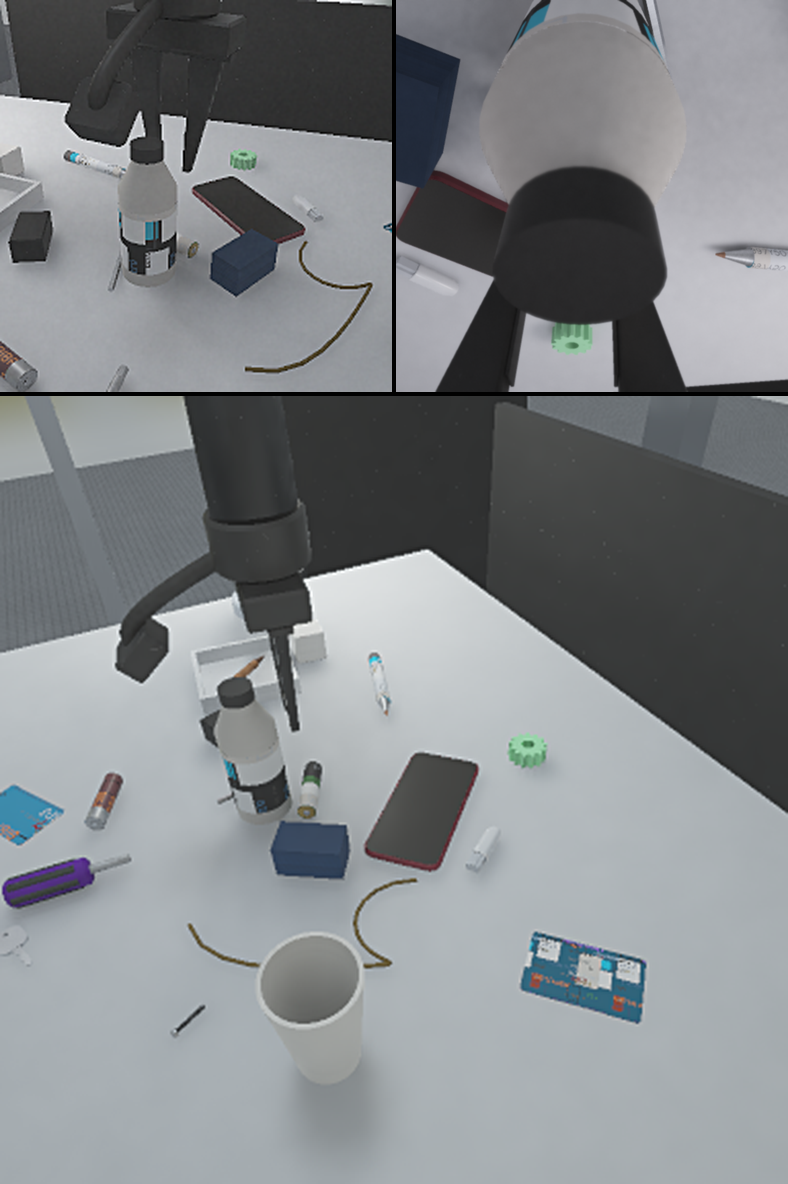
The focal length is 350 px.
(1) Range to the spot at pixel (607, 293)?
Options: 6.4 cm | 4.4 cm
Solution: 6.4 cm
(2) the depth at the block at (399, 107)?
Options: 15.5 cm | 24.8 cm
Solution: 15.5 cm
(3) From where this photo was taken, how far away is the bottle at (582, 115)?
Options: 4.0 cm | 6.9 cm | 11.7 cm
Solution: 6.9 cm
